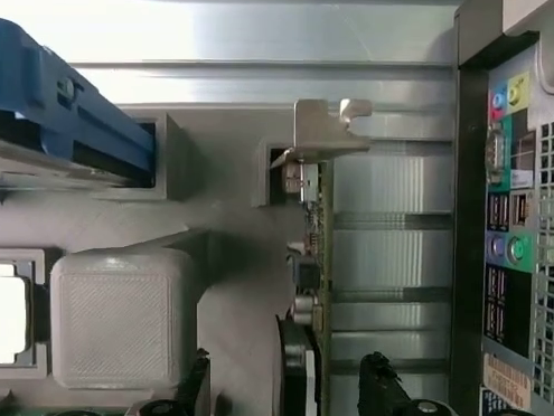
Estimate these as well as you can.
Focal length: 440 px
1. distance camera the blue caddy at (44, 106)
~9.1cm
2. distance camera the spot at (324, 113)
~11.0cm
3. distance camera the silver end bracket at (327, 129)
~11.0cm
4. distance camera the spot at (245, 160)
~22.9cm
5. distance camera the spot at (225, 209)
~22.8cm
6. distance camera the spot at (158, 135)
~18.9cm
